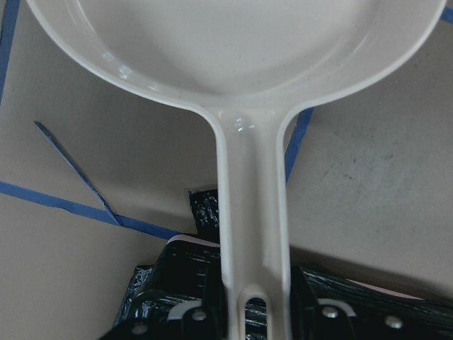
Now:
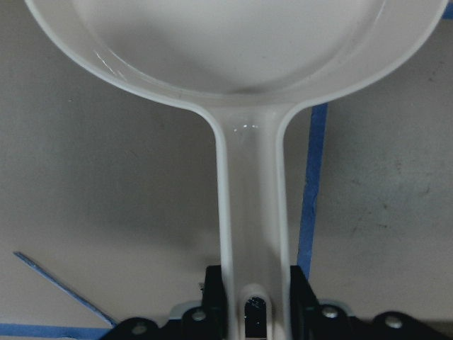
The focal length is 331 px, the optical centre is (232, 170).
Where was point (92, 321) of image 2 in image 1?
[87, 198]
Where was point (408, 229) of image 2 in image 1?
[368, 184]
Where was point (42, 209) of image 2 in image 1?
[69, 88]
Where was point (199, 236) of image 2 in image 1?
[198, 147]
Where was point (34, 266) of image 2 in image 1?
[48, 137]
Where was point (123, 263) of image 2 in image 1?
[128, 154]
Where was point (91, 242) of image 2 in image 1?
[105, 129]
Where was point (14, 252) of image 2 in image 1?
[35, 121]
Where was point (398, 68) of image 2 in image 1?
hidden
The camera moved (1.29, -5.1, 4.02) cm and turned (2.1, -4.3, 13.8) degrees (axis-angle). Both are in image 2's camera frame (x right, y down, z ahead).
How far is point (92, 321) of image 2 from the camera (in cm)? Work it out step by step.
Same point in image 1: (87, 198)
Lens distortion: small
Without the rotation = (87, 198) rotated by (-2.1, 4.3, -13.8) degrees = (127, 239)
Parallax in y = 239 - 321 = -82 px
Pixels from centre = 239 - 170 = 69 px
Depth = (focal length * move down - pixels from centre * move ahead) / parallax = (331 * (-5.1) - 69 * 4.02) / (-82) = (-1688.1 - 277.38) / (-82) = -1965.48 / (-82) = 24.0 cm
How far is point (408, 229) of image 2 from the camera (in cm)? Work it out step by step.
Same point in image 1: (368, 184)
Lens distortion: small
Without the rotation = (368, 184) rotated by (-2.1, 4.3, -13.8) degrees = (399, 160)
Parallax in y = 160 - 229 = -69 px
Pixels from centre = 160 - 170 = -10 px
Depth = (focal length * move down - pixels from centre * move ahead) / parallax = (331 * (-5.1) - (-10) * 4.02) / (-69) = (-1688.1 - (-40.2)) / (-69) = -1647.9 / (-69) = 23.9 cm
